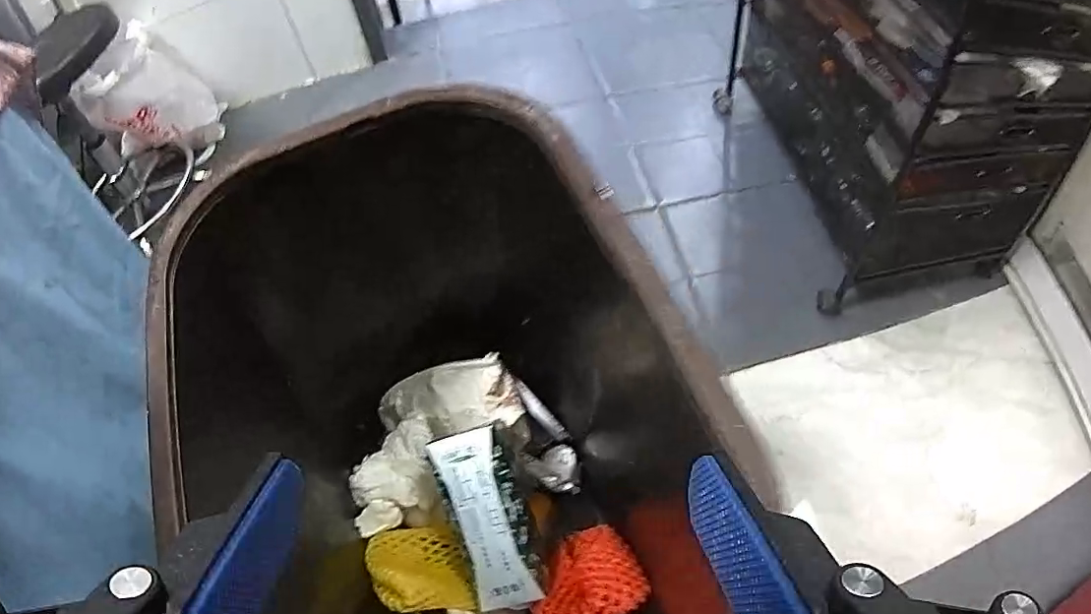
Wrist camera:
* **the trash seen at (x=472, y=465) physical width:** 4 cm
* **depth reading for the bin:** 36 cm
